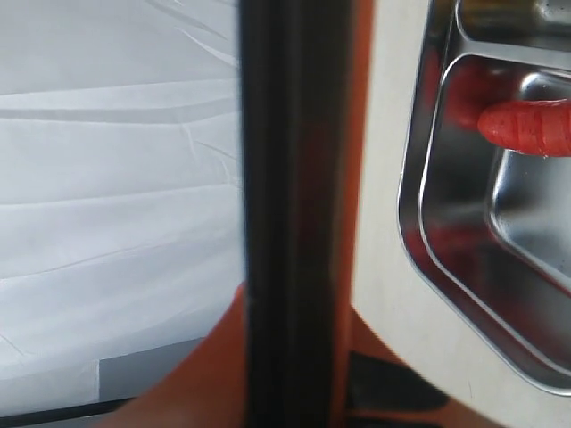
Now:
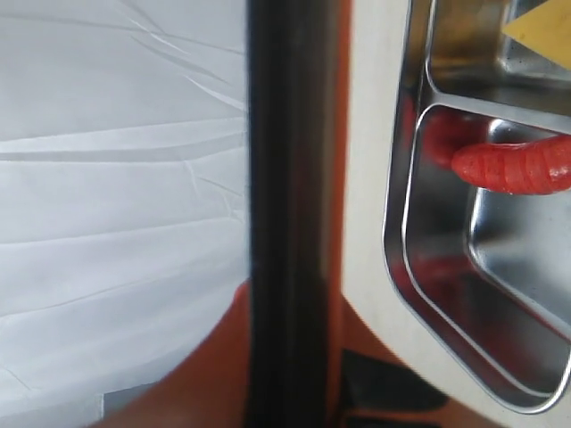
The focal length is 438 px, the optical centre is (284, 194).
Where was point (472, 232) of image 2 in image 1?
[494, 200]
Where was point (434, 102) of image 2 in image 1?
[464, 51]
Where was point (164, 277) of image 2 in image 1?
[161, 244]
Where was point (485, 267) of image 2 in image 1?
[508, 238]
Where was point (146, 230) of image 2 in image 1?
[142, 195]
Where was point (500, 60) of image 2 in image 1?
[539, 6]
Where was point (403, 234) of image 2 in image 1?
[420, 201]
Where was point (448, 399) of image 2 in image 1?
on the gripper
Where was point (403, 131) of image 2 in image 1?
[426, 90]
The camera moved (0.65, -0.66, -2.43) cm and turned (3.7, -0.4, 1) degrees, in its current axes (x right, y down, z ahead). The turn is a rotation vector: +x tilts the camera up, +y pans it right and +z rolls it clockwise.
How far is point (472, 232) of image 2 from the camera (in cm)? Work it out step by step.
Same point in image 1: (494, 200)
Lens distortion: small
Corrected for the turn = (494, 200) rotated by (-3.7, 0.4, -1) degrees = (499, 225)
Disparity in x = 499 - 472 = 27 px
Pixels from centre = 499 - 284 = 215 px
Depth = (focal length · move right - pixels from centre · move ahead) / disparity = (438 · 0.65 - 215 · (-2.43)) / 27 = (284.7 - (-522.45)) / 27 = 807.15 / 27 = 29.9 cm
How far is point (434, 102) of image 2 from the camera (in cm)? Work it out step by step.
Same point in image 1: (464, 51)
Lens distortion: small
Corrected for the turn = (464, 51) rotated by (-3.7, 0.4, -1) degrees = (462, 78)
Disparity in x = 462 - 434 = 28 px
Pixels from centre = 462 - 284 = 178 px
Depth = (focal length · move right - pixels from centre · move ahead) / disparity = (438 · 0.65 - 178 · (-2.43)) / 28 = (284.7 - (-432.54)) / 28 = 717.24 / 28 = 25.6 cm
